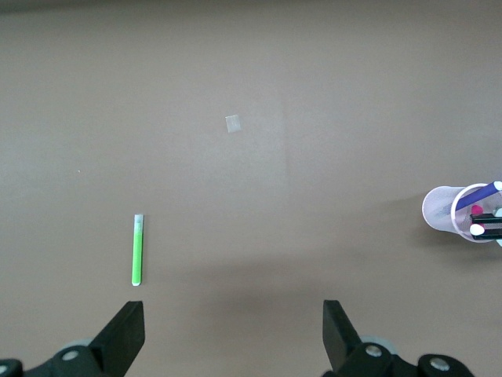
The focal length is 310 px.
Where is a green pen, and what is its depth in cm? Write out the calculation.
Position in the image: (137, 250)
Endpoints: (136, 285), (138, 214)
Size in pixels = √((138 − 136)² + (285 − 214)²) = 71 px
Physical size ≈ 13.2 cm
Depth = focal length × physical size / size in pixels = 310 × 13.2 / 71 = 57.6 cm
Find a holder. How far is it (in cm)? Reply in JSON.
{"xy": [456, 212], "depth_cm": 47.6}
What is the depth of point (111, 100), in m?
0.57
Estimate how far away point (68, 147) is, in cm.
57.2
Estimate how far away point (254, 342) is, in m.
0.56
